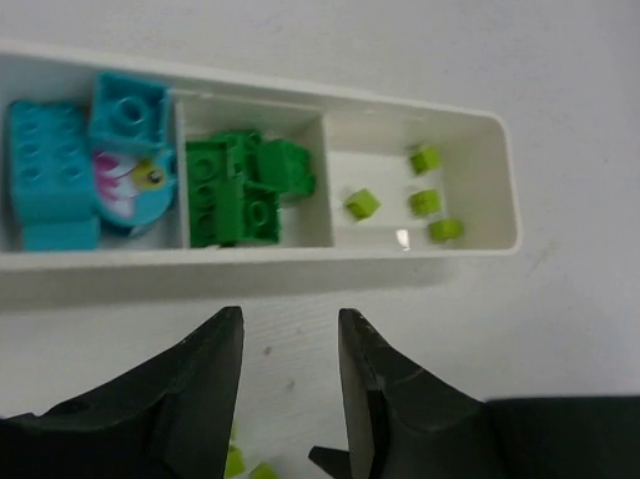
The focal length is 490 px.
- Which vertical edge of the picture, right or left, is nearest to the cyan lego at pixel [129, 124]?
= left
- To put the cyan lego at pixel [129, 124] dead centre, is aiming the camera a bit more to the left the correct fix?
= yes
